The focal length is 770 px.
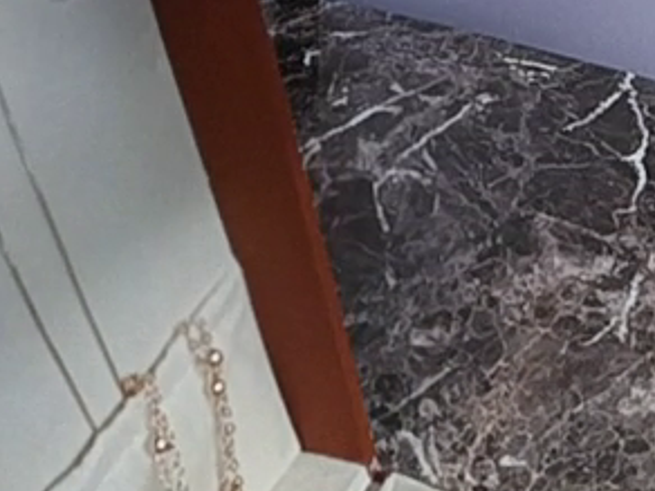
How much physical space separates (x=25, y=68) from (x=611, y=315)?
10.71 inches

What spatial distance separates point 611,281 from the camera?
33.1 cm

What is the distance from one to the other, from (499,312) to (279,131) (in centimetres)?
19.9

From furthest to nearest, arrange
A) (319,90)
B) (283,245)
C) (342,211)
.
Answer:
(319,90) > (342,211) > (283,245)

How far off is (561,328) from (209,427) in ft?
0.652

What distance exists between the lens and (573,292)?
32.5 cm

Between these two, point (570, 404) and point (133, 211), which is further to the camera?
point (570, 404)

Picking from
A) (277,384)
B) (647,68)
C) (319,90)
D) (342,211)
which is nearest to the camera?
(277,384)

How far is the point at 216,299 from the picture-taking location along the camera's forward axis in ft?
0.494

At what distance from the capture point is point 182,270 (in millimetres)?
144

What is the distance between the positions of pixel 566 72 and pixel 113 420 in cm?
45.7

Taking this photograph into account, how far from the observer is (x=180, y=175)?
14.1cm

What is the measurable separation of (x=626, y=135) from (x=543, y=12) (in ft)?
0.658

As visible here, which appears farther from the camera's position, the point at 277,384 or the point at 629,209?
the point at 629,209

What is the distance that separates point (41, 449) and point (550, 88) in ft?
1.437

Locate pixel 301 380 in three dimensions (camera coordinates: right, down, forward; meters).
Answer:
(-0.005, 0.030, 0.171)

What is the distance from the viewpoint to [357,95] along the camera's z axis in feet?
1.530

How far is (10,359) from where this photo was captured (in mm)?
108

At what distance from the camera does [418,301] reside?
31.9 centimetres

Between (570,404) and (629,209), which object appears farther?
(629,209)

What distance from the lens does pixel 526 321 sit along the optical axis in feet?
1.021

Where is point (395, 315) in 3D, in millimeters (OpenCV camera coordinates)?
(28, 28, 312)

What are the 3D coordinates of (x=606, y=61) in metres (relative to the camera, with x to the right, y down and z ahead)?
(0.230, -0.143, 0.588)
